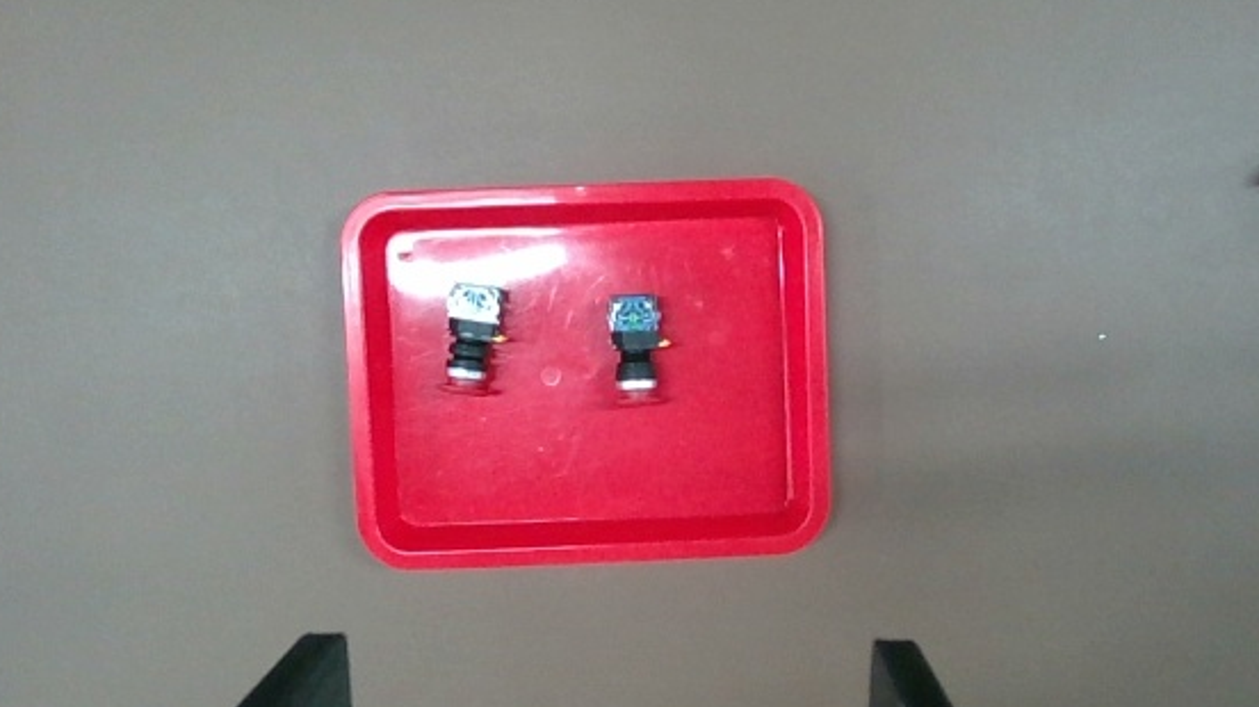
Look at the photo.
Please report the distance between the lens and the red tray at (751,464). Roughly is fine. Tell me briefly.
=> The red tray at (751,464) sits 26 in from the camera.
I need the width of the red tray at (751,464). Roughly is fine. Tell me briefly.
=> Width-wise, the red tray at (751,464) comes in at 13 in.
